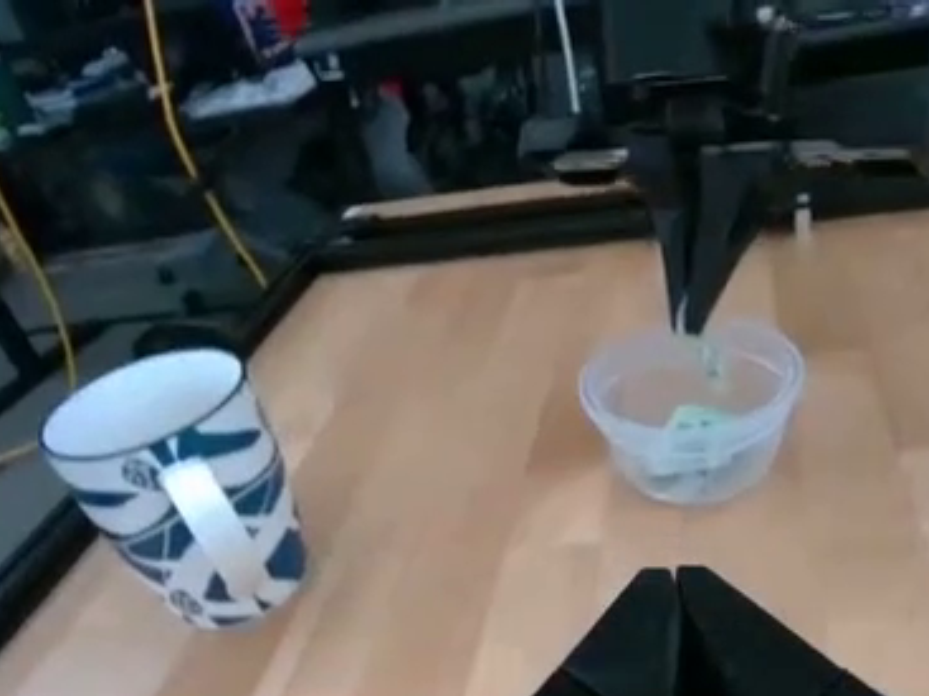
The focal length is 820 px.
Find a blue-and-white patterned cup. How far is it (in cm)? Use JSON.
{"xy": [168, 451], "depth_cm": 31.3}
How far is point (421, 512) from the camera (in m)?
0.425
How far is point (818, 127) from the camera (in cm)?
32.6
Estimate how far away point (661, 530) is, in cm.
38.5
